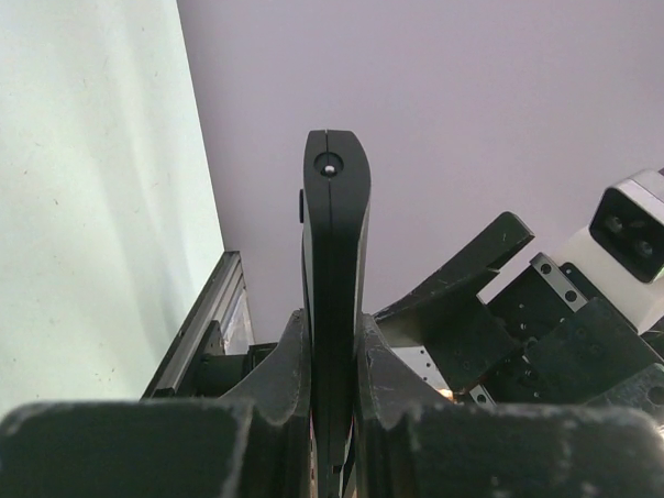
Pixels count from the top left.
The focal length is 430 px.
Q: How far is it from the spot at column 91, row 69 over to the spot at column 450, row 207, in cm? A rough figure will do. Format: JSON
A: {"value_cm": 60}
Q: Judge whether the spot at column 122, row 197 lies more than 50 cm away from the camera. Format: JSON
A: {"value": false}
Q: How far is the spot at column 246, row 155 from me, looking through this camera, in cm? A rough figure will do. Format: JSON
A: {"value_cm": 75}
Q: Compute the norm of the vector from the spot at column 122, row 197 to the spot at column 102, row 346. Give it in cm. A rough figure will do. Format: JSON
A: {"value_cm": 14}
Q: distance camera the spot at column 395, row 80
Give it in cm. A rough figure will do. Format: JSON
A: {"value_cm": 69}
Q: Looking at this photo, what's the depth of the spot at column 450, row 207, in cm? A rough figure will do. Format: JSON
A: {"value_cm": 79}
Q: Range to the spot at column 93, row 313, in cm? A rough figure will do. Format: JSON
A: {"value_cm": 36}
